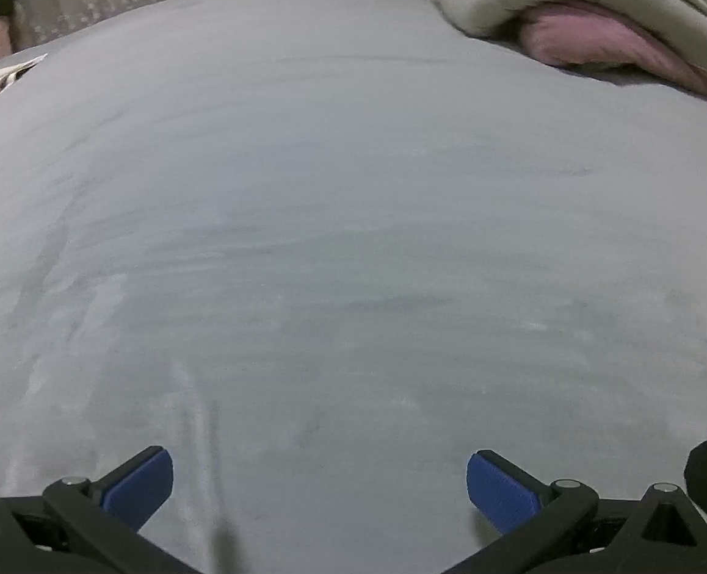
farther target (point <454, 379>, point <58, 530>) ... point <454, 379>
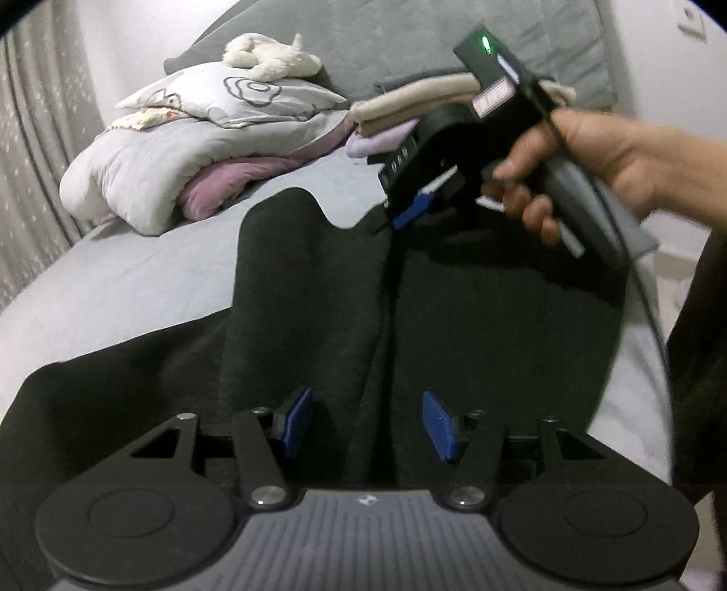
farther target (point <498, 93>, point <636, 455>) ... point <498, 93>
